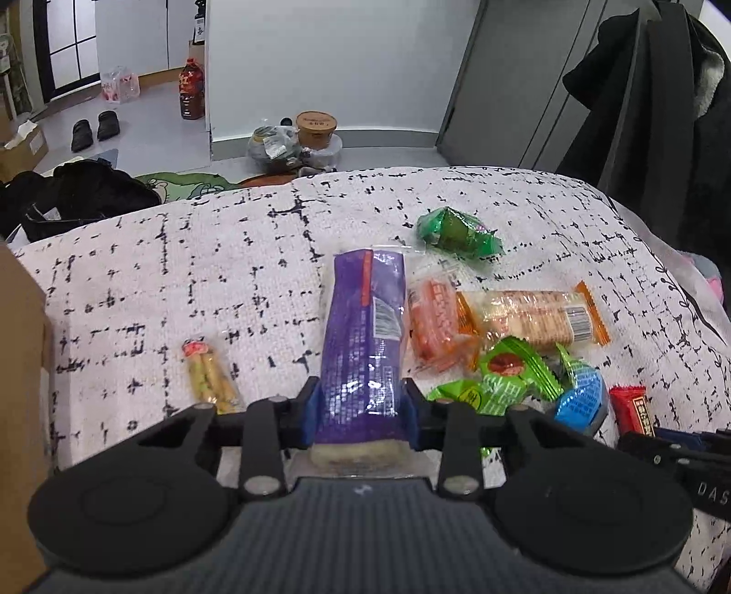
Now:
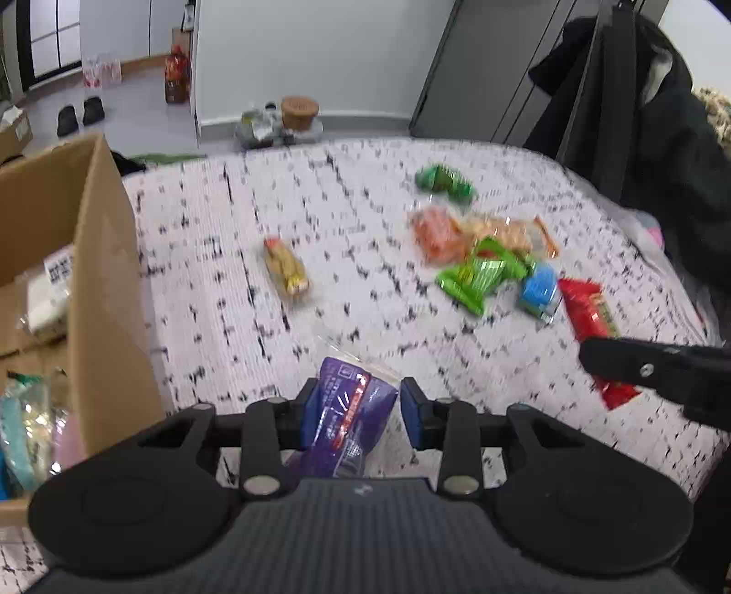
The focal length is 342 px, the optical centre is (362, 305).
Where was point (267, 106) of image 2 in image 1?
[283, 121]
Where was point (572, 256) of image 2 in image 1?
[622, 337]
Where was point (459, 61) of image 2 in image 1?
[487, 72]
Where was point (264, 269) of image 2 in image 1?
[188, 380]
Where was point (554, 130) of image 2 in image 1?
[595, 150]
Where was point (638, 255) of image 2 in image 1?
[696, 316]
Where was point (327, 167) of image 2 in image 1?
[293, 219]
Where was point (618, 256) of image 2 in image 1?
[675, 320]
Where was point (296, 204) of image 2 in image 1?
[243, 275]
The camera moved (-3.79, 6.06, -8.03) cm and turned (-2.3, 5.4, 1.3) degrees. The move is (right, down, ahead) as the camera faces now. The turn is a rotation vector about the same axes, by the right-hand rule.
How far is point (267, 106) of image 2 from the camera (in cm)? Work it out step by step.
Match in image 1: (283, 121)
Lens distortion: too large to triangulate
Estimated depth ≈ 108.5 cm
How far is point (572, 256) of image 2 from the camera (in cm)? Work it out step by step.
Match in image 1: (622, 337)
Lens distortion: too large to triangulate
Estimated depth ≈ 29.8 cm
